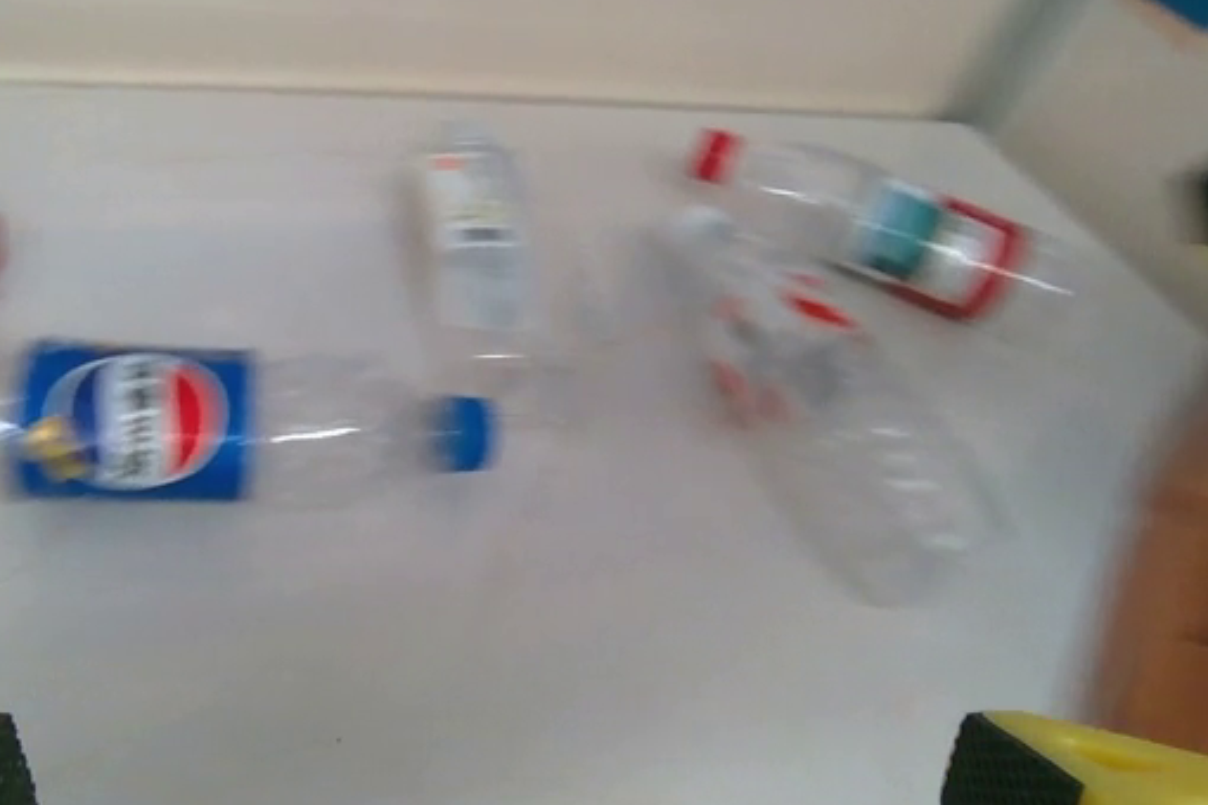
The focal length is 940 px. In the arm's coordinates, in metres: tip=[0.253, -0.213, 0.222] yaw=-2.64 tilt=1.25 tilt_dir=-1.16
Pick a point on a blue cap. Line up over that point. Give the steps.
Blue cap: pixel (460, 417)
Going straight down, the gripper lands: below the picture
Offset right in the picture: about 0.034 m
Offset up in the picture: about 0.212 m
Picture right, in the arm's axes = (cos(yaw), sin(yaw)) = (cos(-2.64), sin(-2.64)) = (-0.877, -0.481)
Picture up, in the arm's axes = (-sin(yaw), cos(yaw)) = (0.481, -0.877)
Move = offset right * picture right + offset up * picture up = 0.034 * (-0.877, -0.481) + 0.212 * (0.481, -0.877) = (0.072, -0.202) m
Goal = tip + move = (0.253, -0.213) + (0.072, -0.202) = (0.325, -0.415) m
Length of the move = sqrt(0.072^2 + (-0.202)^2) = 0.214 m
Lined up before the move (within 0.02 m)? 0.214 >= 0.02, so no
